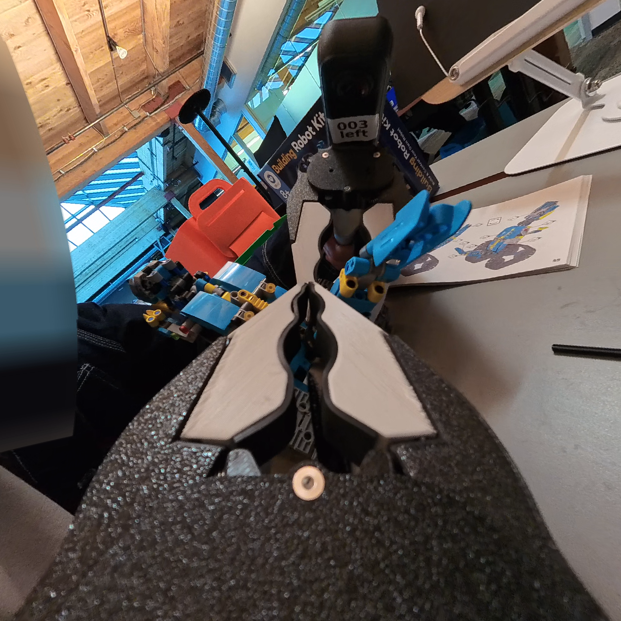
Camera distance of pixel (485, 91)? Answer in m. 1.482m
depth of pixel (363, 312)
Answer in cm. 15.7cm
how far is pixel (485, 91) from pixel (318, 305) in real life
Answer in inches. 81.1in
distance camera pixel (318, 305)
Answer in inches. 4.7in
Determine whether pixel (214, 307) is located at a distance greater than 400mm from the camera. No
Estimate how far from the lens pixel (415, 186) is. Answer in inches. 16.6in
